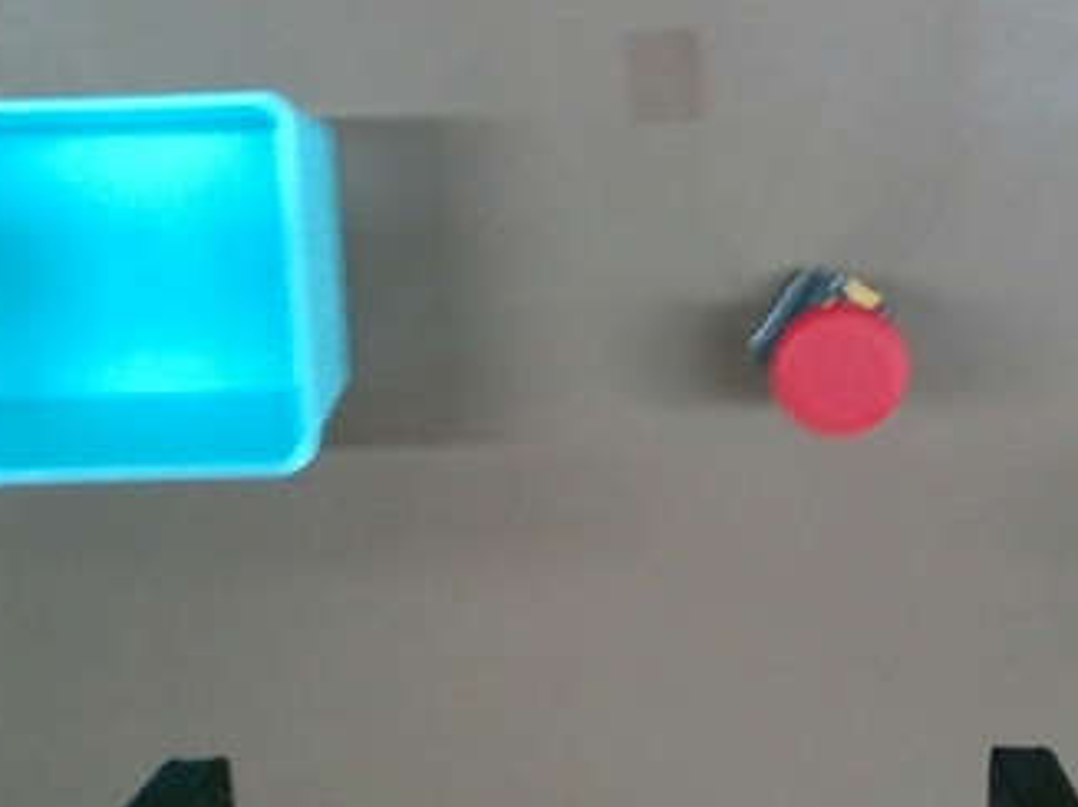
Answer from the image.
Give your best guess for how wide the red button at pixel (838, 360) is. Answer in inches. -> Best guess: 1.5 in.
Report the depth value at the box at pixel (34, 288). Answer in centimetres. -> Roughly 42.7 cm.
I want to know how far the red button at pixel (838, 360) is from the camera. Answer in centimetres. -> Looks like 36.2 cm.
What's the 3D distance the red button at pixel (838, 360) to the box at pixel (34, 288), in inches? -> About 10.7 in.
